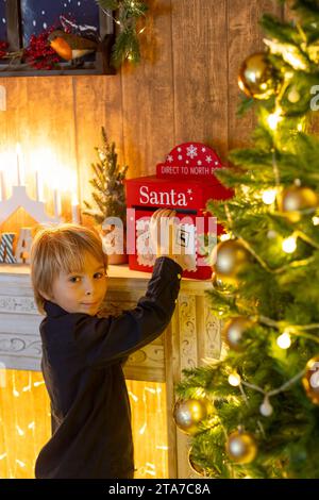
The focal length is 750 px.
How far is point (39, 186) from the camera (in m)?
2.479
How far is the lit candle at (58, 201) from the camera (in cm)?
246.1
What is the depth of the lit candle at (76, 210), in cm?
244.9
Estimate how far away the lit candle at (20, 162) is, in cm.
250.2
